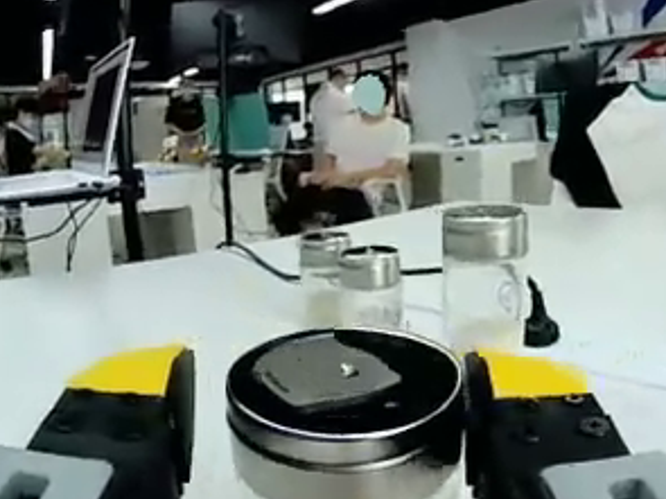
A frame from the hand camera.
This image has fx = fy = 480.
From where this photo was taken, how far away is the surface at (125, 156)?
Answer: Roughly 87.6 centimeters
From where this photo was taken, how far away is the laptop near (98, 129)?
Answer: Roughly 81.7 centimeters
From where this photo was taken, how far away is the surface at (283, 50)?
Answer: Roughly 207.8 centimeters
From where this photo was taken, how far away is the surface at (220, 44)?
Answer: Roughly 185.2 centimeters
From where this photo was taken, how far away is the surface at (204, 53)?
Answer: Roughly 197.2 centimeters
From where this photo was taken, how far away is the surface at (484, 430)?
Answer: Roughly 8.5 centimeters
